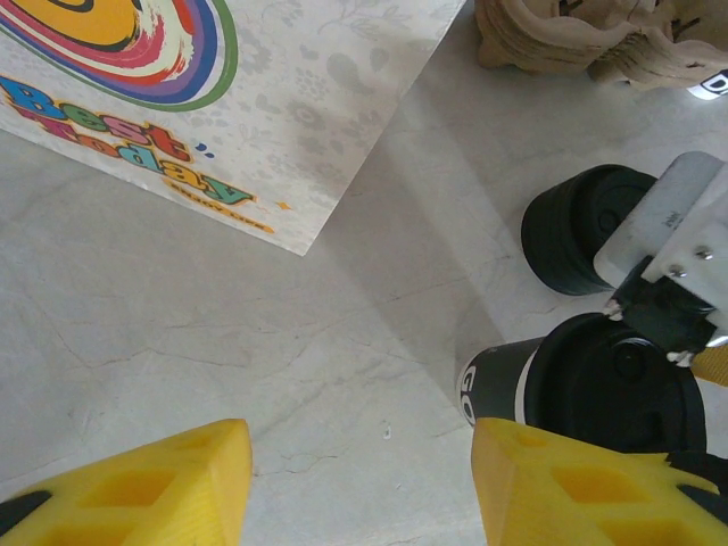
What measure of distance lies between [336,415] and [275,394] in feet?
0.139

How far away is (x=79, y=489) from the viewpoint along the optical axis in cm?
6.4

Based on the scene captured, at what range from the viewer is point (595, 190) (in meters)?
0.295

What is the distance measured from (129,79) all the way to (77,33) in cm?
1.9

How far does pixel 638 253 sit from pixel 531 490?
3.26 inches

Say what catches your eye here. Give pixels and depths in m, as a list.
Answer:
- takeout coffee [491,385]: 0.260 m

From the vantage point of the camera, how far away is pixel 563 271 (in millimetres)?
319

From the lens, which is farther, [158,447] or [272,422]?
[272,422]

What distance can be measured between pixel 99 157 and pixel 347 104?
20.4cm

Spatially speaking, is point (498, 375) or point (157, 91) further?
point (498, 375)

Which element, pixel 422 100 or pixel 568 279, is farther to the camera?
pixel 422 100

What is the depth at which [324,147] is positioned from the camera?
0.505 feet

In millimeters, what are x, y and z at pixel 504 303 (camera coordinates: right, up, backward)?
(111, -22, -338)

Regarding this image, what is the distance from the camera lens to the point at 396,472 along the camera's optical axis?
29.8 cm

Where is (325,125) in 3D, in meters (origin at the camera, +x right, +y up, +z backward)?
(-0.010, 0.047, -0.141)

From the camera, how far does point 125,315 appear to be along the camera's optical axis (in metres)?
0.276

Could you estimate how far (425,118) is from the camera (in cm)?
34.9

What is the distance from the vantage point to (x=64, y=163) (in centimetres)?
28.2
